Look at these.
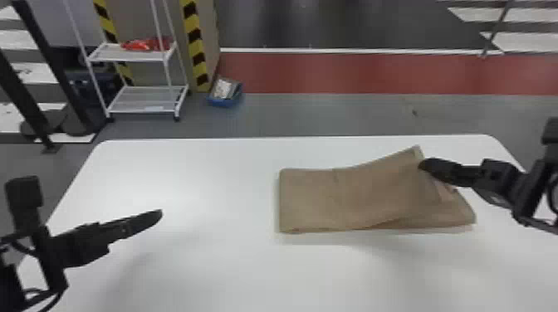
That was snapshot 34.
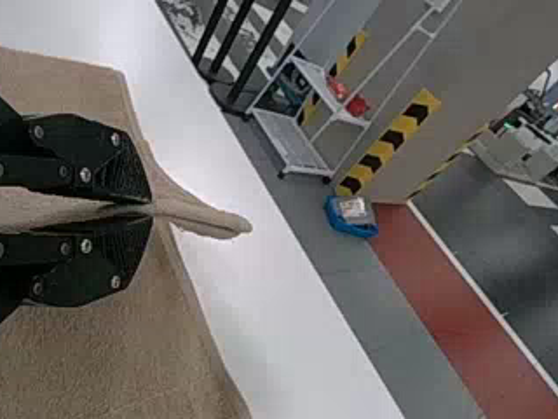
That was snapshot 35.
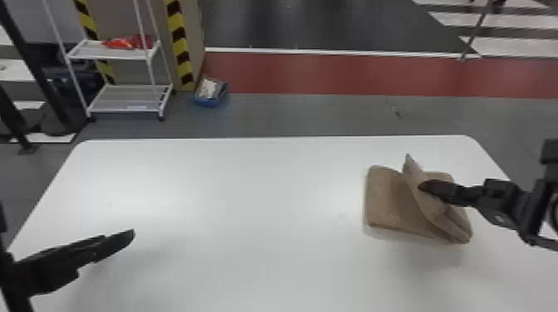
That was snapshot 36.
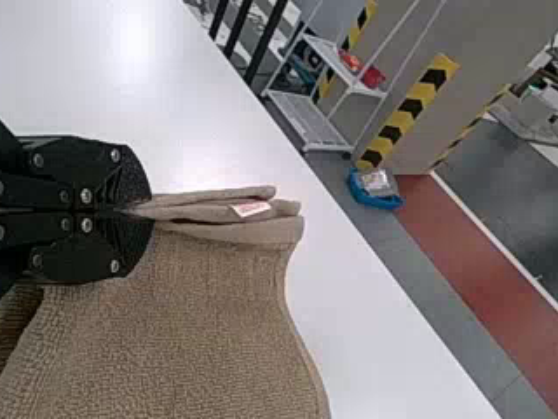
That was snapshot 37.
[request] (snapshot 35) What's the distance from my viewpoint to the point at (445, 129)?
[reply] 2.29 metres
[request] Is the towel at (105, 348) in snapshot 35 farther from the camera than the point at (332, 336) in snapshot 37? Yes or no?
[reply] No
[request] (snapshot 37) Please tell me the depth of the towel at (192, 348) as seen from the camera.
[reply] 0.25 metres
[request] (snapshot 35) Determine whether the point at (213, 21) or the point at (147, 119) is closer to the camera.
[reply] The point at (147, 119)
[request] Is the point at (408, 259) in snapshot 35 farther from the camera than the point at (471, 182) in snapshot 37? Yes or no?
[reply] No
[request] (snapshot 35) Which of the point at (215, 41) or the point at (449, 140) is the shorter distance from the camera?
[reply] The point at (449, 140)
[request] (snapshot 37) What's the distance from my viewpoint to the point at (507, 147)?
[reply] 4.85 metres
